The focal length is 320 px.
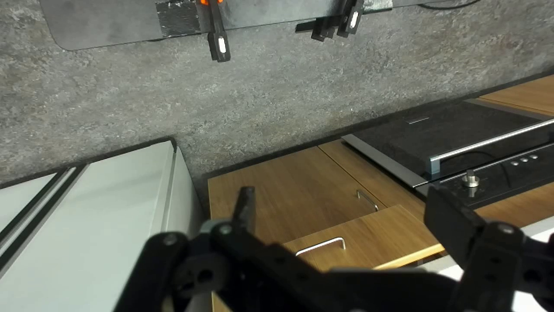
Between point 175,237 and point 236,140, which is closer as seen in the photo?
point 175,237

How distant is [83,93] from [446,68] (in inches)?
57.90

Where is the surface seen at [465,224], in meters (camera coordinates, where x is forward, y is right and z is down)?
(0.126, 0.075, 0.027)

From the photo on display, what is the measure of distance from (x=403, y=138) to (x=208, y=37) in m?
0.851

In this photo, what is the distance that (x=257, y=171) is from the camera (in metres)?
1.200

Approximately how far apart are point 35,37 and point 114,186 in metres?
0.620

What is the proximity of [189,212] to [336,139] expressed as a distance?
2.286ft

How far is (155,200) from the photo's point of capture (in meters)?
0.757

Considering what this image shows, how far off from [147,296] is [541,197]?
32.89 inches

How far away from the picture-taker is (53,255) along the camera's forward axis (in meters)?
0.651

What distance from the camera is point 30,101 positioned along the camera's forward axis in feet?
3.717

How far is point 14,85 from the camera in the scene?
1.107 m

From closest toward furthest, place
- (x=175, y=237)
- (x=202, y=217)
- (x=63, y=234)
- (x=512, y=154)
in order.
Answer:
(x=175, y=237), (x=63, y=234), (x=512, y=154), (x=202, y=217)

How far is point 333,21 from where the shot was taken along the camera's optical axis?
1.531ft

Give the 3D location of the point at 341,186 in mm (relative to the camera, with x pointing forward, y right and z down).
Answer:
(955, 191, 89)

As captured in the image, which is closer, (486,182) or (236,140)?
(486,182)

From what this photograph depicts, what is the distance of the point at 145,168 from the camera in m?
0.984

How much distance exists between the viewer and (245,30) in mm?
1176

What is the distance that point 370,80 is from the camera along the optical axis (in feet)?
4.404

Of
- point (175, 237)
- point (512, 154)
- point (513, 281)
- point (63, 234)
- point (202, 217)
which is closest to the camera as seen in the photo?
point (513, 281)

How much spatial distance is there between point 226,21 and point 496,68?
4.845 ft

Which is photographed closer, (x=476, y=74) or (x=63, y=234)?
(x=63, y=234)

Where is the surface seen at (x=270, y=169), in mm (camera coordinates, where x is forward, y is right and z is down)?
(1195, -29, 47)
